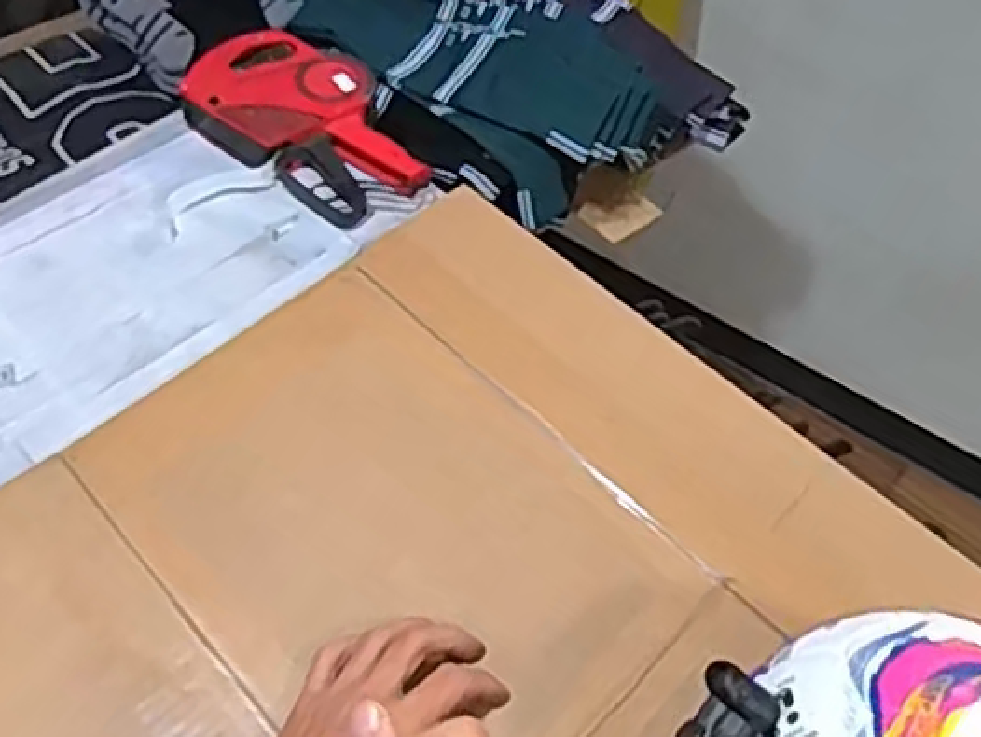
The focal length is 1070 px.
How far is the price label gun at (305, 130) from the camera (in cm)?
92.4
